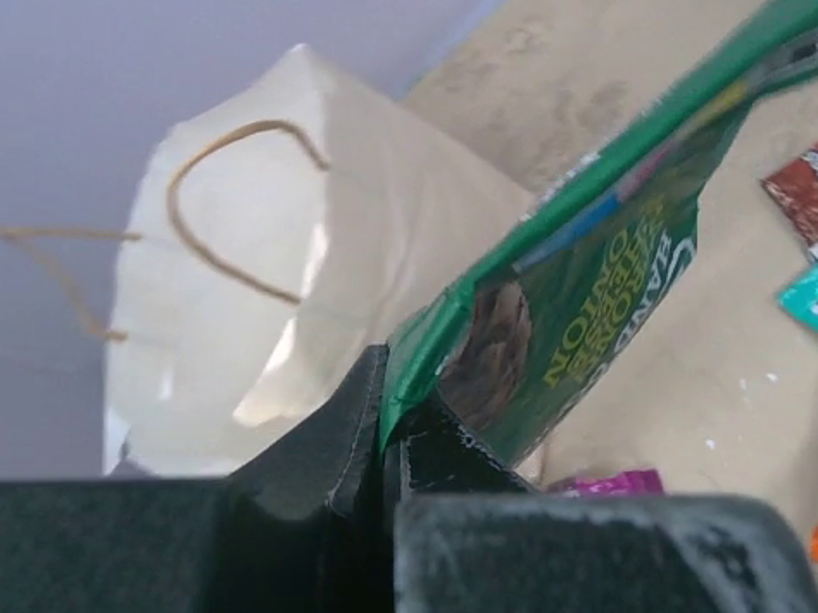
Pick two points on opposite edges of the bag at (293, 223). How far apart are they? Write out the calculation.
Physical size: about 28.1 cm
Opposite edges: (107, 395), (410, 116)
Apparent size = sqrt((410 - 107)^2 + (395 - 116)^2) = 412 px
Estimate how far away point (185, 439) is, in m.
0.401
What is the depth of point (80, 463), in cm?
64.1
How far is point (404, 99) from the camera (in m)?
0.772
